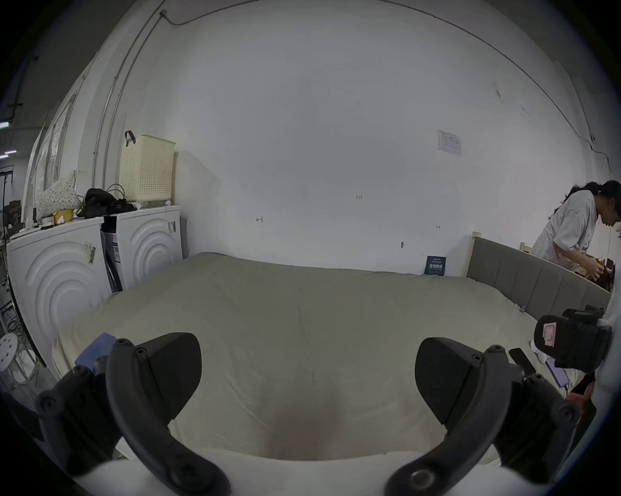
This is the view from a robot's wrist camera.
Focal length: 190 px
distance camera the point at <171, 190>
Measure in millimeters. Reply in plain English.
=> From the lens, the point at <171, 190> is about 1180 mm away.
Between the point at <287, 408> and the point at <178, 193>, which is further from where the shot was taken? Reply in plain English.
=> Out of the point at <178, 193> and the point at <287, 408>, the one further from the camera is the point at <178, 193>.
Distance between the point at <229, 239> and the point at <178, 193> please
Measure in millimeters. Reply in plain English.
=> The real-world distance between the point at <229, 239> and the point at <178, 193> is approximately 587 mm.
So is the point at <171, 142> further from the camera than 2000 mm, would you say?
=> Nope
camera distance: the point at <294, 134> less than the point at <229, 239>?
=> Yep
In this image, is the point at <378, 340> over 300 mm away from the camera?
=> Yep
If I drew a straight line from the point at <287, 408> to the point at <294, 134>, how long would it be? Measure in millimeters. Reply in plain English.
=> Taking depth into account, the point at <287, 408> and the point at <294, 134> are 1334 mm apart.
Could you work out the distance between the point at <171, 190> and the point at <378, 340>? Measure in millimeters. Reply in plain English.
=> From the point at <171, 190> to the point at <378, 340> it is 1612 mm.
